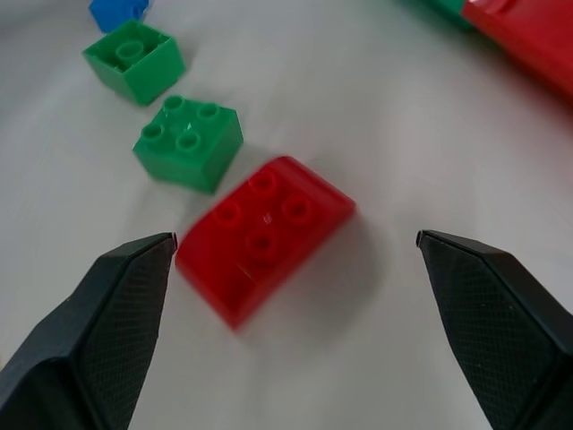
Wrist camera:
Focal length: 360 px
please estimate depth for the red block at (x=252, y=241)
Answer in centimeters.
12

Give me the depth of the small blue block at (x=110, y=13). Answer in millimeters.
202

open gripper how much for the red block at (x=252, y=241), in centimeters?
3

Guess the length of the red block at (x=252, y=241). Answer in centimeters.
6

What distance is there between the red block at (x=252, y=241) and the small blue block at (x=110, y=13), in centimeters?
17

